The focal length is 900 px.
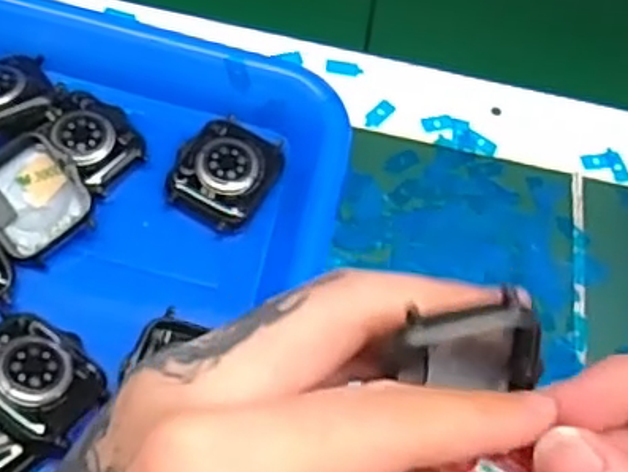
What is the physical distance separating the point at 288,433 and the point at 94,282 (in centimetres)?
17.5

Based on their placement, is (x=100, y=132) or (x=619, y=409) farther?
(x=100, y=132)

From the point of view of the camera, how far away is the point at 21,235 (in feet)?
1.094

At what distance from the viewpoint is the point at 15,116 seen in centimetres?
34.3

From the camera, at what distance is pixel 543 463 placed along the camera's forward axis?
0.687 ft

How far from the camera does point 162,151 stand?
35.7 cm

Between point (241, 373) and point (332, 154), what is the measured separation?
6.44 inches

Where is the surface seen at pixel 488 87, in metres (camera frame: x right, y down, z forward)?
(0.080, -0.068, 0.409)

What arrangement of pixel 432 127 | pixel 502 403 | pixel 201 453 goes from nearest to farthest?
pixel 201 453, pixel 502 403, pixel 432 127

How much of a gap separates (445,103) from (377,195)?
5.9 cm

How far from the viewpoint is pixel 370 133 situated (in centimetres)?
38.8

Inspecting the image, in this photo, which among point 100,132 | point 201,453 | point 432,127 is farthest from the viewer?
point 432,127

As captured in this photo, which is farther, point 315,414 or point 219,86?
point 219,86

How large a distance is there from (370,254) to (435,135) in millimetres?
65

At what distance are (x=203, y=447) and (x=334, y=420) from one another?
2.7 centimetres

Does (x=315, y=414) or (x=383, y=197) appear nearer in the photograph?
(x=315, y=414)

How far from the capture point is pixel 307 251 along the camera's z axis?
32.8cm

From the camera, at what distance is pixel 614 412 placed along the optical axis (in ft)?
0.714

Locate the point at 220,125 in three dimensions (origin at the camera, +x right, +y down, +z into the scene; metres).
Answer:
(-0.038, -0.045, 0.359)

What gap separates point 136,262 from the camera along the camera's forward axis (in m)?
0.343

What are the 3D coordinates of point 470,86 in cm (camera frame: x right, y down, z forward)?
(7.2, -6.8, 40.7)

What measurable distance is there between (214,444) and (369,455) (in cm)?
3.2

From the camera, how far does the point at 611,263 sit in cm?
37.9
